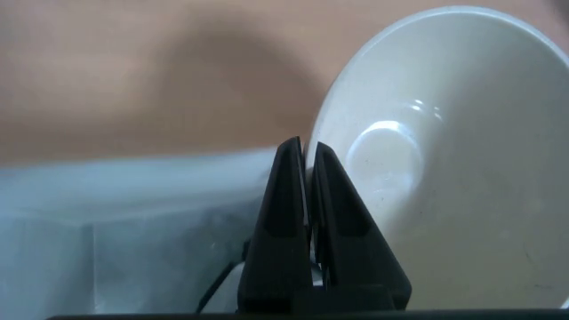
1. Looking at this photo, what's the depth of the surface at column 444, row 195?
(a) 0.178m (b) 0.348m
(a)
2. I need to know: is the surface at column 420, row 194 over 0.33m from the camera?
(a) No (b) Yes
(a)
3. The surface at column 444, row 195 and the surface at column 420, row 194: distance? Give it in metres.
0.014m.
